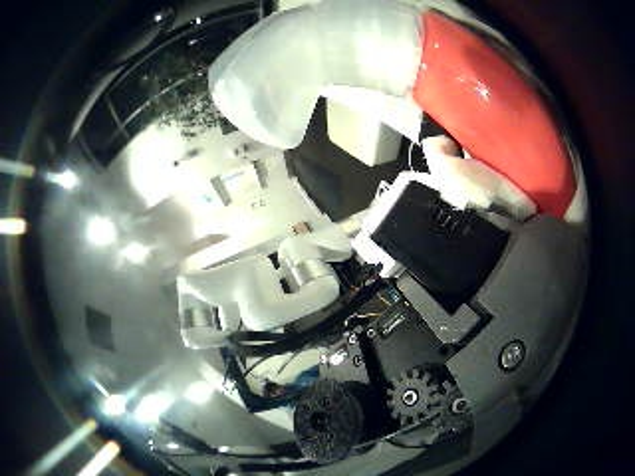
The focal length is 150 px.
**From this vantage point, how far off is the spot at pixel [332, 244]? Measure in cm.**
31.9 cm

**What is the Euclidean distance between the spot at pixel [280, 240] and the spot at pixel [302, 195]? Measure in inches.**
52.5 in

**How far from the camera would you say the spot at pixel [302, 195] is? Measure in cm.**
356.4 cm

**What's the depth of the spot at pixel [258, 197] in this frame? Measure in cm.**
328.8 cm

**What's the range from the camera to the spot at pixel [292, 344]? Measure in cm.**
24.2 cm

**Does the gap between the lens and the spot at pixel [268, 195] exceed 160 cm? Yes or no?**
Yes

